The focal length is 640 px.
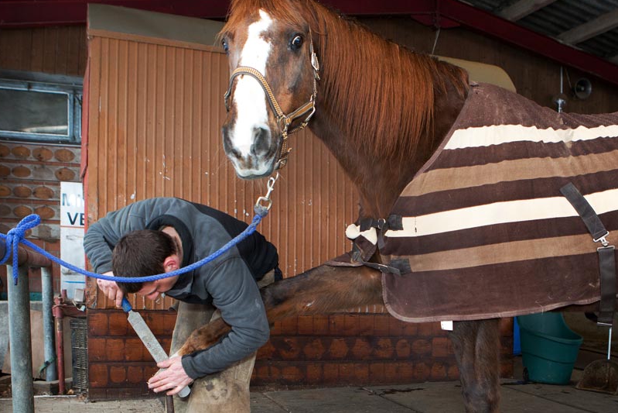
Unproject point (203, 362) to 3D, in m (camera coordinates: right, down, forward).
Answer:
(-0.32, 0.46, 1.90)

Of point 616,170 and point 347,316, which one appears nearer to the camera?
point 616,170

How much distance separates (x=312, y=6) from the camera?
6.45 ft

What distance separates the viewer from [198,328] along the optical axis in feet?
7.06

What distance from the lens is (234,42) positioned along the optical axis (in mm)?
1847

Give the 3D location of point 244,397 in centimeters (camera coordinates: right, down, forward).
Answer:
(-21, 63, 210)

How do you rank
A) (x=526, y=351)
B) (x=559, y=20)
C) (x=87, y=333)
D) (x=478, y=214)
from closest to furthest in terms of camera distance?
(x=478, y=214) < (x=87, y=333) < (x=526, y=351) < (x=559, y=20)

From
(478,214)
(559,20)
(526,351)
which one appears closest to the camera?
(478,214)

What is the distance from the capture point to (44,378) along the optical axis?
4248mm

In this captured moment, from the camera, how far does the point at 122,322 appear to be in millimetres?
3871

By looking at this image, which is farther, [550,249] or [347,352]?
[347,352]

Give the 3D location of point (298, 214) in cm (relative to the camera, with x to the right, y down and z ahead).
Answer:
(-8, 5, 437)

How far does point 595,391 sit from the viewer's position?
4.22 metres

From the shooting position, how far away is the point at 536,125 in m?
1.96

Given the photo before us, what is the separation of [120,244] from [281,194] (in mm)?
2511

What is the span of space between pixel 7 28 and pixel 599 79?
6.68 metres

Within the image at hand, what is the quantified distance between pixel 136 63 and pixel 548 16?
477 cm

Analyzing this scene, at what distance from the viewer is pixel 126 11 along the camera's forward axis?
4062 mm

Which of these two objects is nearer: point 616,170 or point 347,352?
point 616,170

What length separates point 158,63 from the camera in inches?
160

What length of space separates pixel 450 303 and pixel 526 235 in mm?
286

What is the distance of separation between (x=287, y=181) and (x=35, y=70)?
9.49ft

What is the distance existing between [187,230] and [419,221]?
76 centimetres
